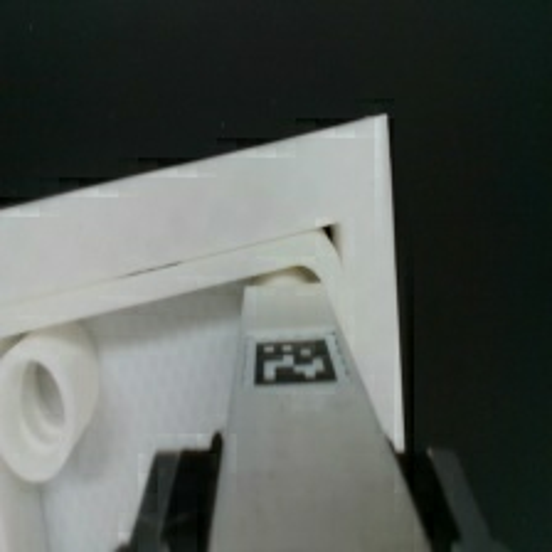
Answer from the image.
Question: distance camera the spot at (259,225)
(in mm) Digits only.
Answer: 153

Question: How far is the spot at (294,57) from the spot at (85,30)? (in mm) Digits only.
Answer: 91

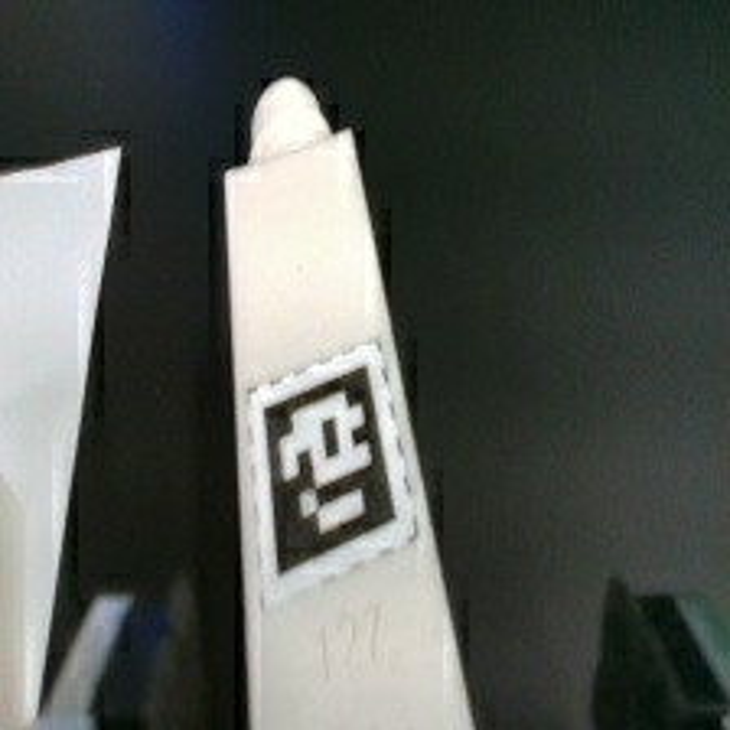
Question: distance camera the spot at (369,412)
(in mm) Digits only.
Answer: 92

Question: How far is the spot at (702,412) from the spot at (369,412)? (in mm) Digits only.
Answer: 84

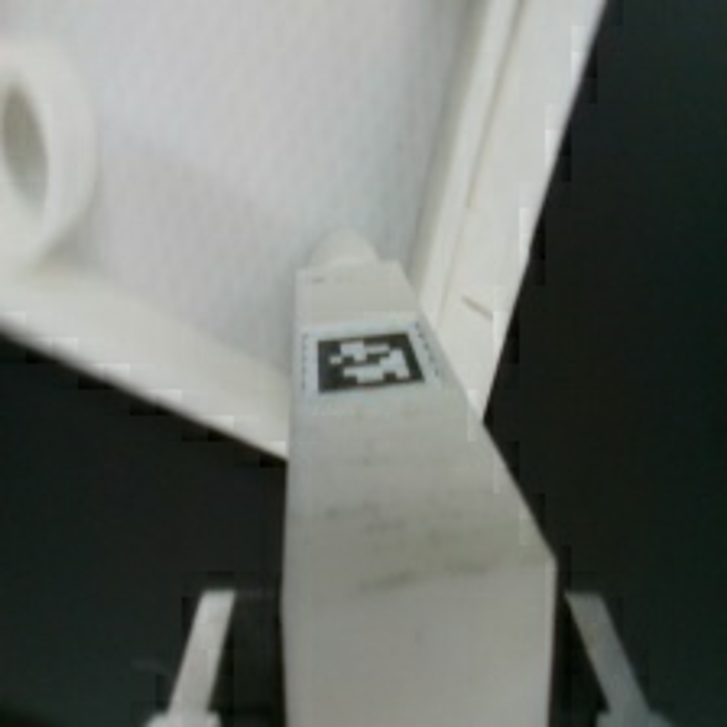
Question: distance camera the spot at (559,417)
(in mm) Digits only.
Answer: 201

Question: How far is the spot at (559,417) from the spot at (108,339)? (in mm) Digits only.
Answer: 162

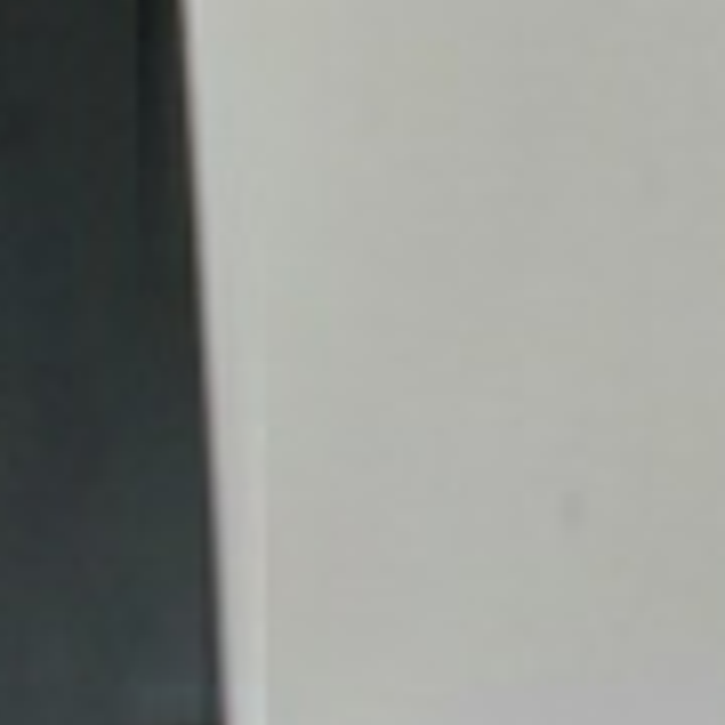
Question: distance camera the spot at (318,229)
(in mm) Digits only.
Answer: 63

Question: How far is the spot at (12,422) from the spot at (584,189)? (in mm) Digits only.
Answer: 98

